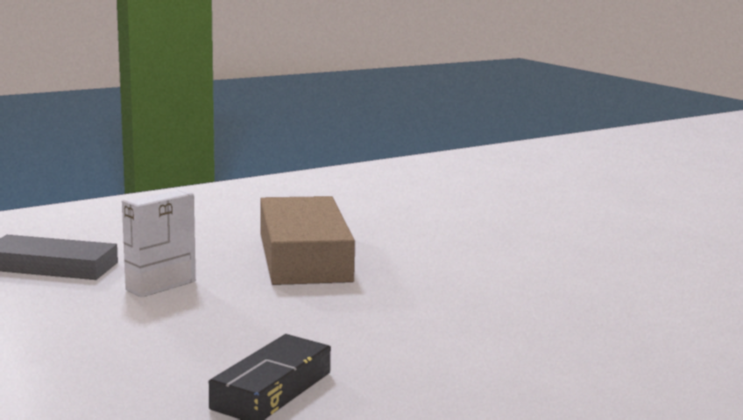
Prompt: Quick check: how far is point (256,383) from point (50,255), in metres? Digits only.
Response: 0.223

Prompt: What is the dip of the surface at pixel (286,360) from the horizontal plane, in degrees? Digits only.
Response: 0

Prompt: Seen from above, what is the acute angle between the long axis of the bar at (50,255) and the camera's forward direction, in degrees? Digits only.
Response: 81

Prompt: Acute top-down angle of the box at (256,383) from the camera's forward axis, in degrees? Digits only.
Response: 29

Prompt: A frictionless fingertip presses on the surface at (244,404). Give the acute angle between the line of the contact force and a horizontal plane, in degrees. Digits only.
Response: 0

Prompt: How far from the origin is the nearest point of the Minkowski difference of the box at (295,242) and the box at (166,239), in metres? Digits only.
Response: 0.045

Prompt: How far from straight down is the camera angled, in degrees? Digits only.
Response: 73

